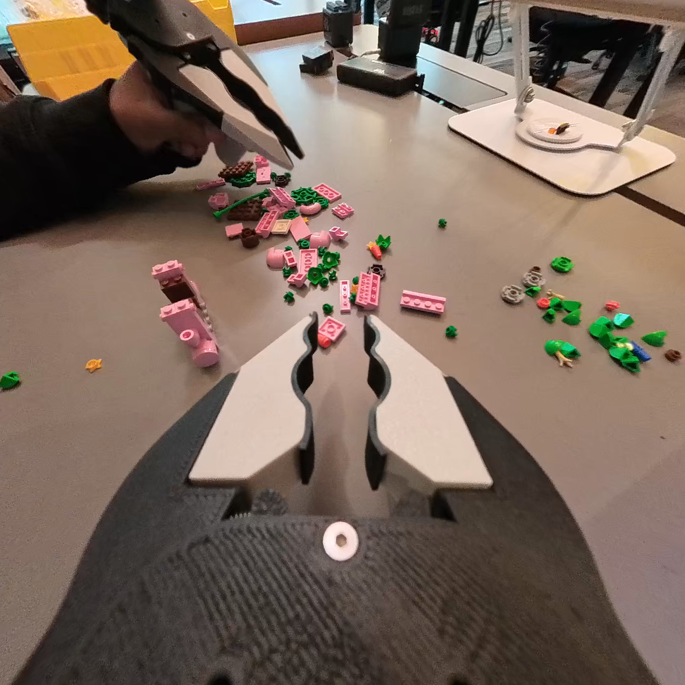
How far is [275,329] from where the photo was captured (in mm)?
216

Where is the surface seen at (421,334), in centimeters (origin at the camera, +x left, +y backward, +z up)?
(-5.7, -21.0, 0.6)

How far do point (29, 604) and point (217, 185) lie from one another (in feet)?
1.171

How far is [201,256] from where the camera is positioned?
264 millimetres

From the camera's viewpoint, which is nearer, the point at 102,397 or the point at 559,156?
the point at 102,397

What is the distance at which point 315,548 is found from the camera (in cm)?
4.9

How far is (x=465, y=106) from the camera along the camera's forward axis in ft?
1.417

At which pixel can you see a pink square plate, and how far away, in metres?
(331,330), 0.211 metres

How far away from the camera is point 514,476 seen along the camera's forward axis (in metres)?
0.064

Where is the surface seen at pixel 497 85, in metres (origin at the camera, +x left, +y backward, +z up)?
(-0.255, -0.472, 0.423)

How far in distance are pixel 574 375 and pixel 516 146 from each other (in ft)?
1.030

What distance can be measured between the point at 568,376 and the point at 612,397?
25 mm

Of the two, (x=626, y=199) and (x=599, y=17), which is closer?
(x=626, y=199)

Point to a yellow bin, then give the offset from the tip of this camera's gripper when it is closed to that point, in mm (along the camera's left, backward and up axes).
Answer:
(66, 55), offset (367, -230, 367)

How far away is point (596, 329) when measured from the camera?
20.1 cm

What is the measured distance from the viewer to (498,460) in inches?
2.66

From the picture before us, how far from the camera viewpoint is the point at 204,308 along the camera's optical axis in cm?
22.0

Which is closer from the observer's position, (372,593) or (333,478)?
(372,593)

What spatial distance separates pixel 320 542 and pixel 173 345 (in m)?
0.204
